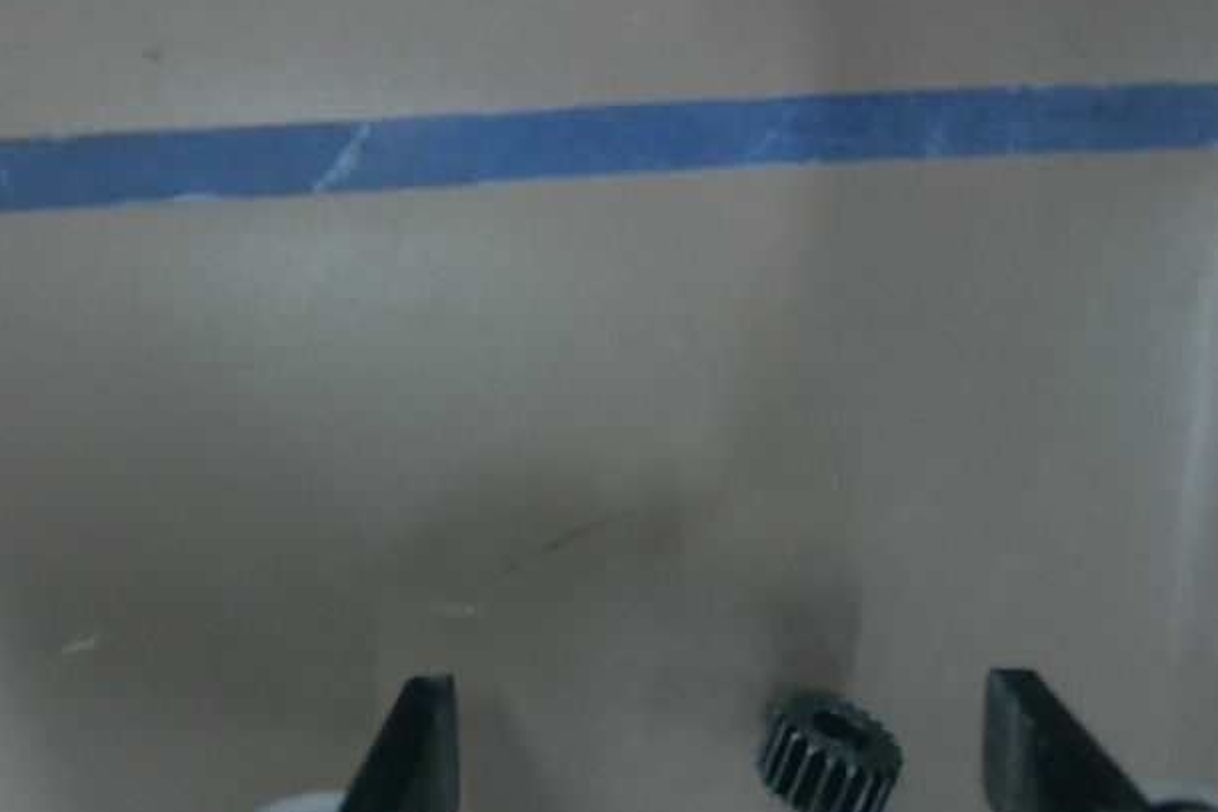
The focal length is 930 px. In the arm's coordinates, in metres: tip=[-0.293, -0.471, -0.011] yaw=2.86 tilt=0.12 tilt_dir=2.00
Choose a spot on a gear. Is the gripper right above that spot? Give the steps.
Gear: at (827, 757)
Where the gripper would land: (714, 696)
Offset right in the picture: about 0.016 m
Offset up in the picture: about -0.004 m
Picture right, in the arm's axes = (cos(yaw), sin(yaw)) = (cos(2.86), sin(2.86)) = (-0.961, 0.278)
Picture up, in the arm's axes = (-sin(yaw), cos(yaw)) = (-0.278, -0.961)
Move = offset right * picture right + offset up * picture up = 0.016 * (-0.961, 0.278) + (-0.004) * (-0.278, -0.961) = (-0.014, 0.008) m
Goal = tip + move = (-0.293, -0.471) + (-0.014, 0.008) = (-0.307, -0.463) m
Distance to move = sqrt((-0.014)^2 + 0.008^2) = 0.016 m
Lined up (within 0.02 m)? 0.016 < 0.02, so yes
